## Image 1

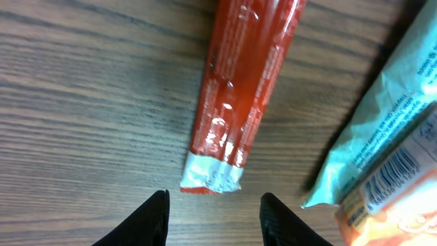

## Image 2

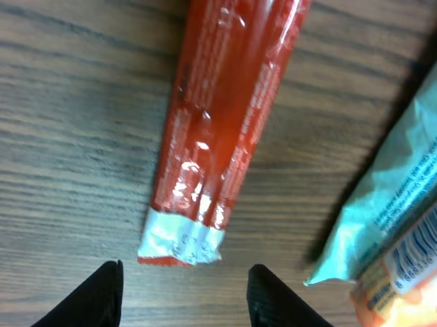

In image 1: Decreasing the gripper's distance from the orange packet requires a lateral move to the right.
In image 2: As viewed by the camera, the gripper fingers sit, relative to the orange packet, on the left.
